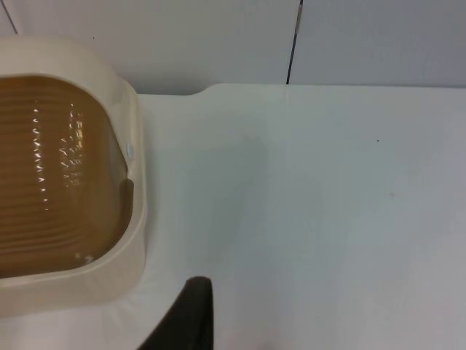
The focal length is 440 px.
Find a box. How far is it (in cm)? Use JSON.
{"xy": [135, 219], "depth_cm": 43.5}
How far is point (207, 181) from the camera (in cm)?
61.1
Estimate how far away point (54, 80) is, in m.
0.399
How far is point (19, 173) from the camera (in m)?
0.390
